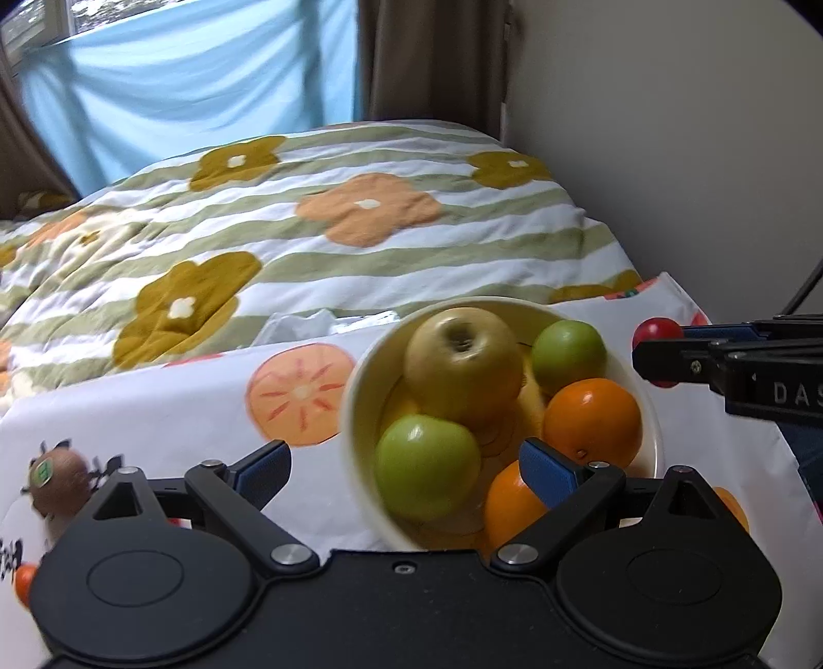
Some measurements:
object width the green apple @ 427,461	5.2 centimetres.
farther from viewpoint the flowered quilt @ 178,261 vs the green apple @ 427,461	The flowered quilt.
